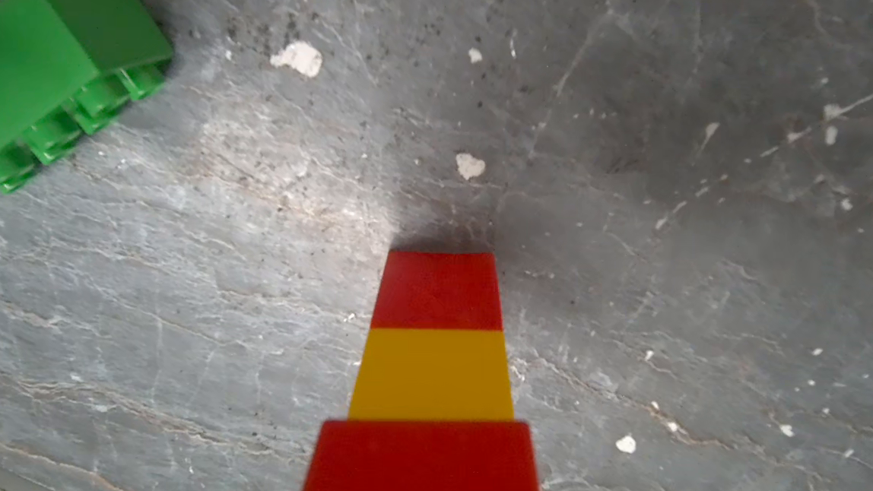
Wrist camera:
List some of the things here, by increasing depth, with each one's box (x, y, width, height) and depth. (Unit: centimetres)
yellow toy block: [348, 328, 166, 93], 10.5 cm
red toy block: [371, 251, 132, 80], 13.3 cm

